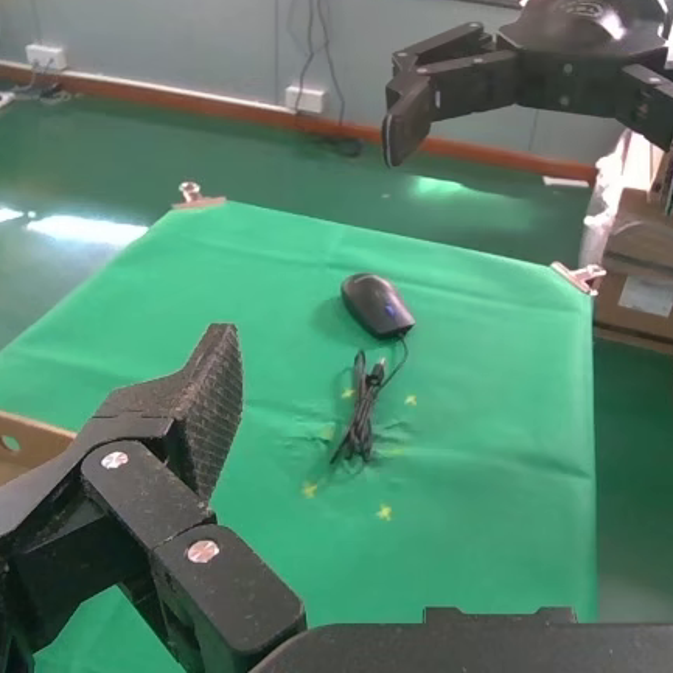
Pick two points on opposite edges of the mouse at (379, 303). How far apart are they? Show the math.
Real size ≈ 5.9 cm
Edges: (357, 323), (396, 289)
Apparent size = √((396 − 357)² + (323 − 289)²) = 52 px
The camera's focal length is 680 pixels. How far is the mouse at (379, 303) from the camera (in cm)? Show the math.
Depth = focal length × real size / apparent size = 680 × 5.9 / 52 = 77.2 cm
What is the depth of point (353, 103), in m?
2.965
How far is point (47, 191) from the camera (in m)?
2.504
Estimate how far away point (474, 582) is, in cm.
51.4
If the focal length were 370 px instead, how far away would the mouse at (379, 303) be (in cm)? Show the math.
Depth = focal length × real size / apparent size = 370 × 5.9 / 52 = 42.0 cm
